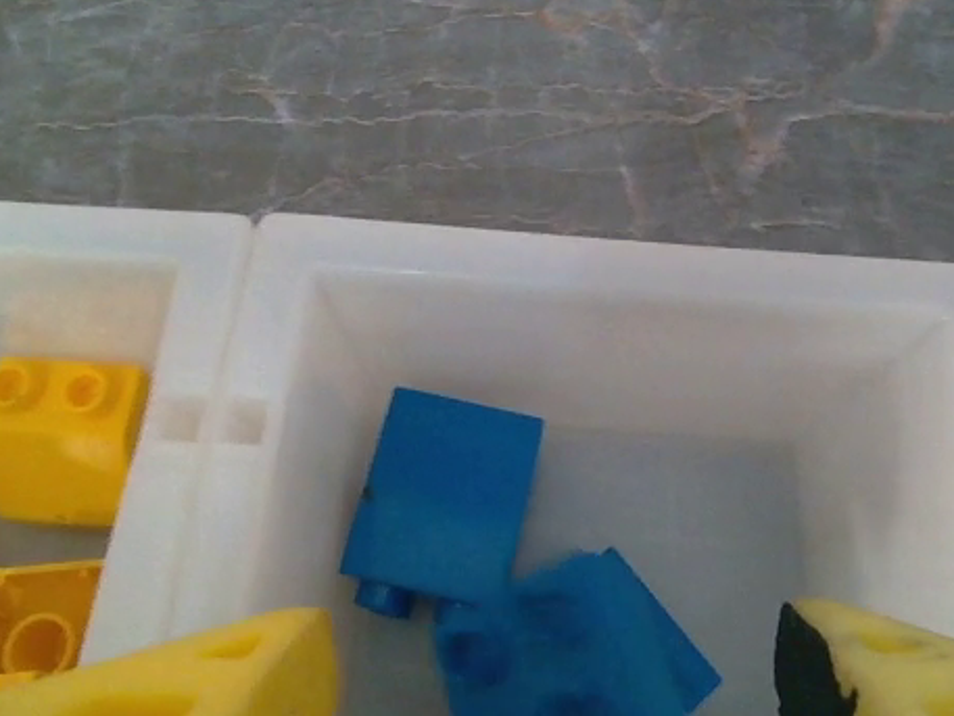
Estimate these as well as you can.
Seen from the camera, in which direction would pushing the blue lego at pixel (435,529) sideways never bring it nearer to the blue brick at pixel (696,675): left or right? left
Which side edge of the image, left or right, would the blue brick at pixel (696,675) reach if pushed sideways along the longest route out? left
